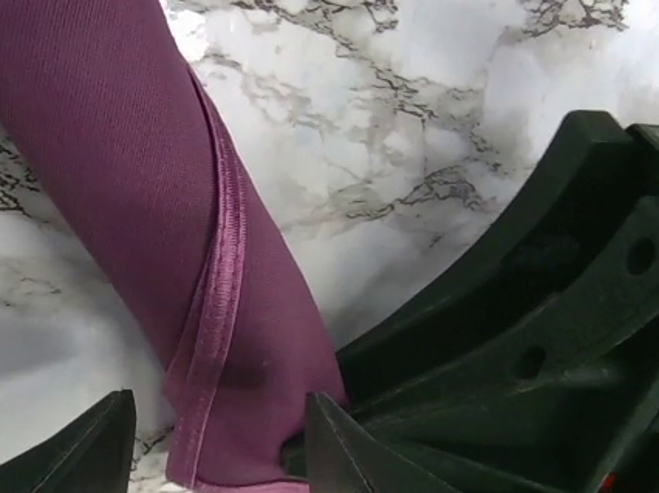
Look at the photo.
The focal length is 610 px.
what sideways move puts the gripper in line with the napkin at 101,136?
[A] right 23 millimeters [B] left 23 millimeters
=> B
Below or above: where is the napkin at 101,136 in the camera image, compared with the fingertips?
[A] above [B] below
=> A
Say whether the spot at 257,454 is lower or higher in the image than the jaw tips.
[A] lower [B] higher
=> A
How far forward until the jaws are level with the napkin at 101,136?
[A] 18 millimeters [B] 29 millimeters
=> B
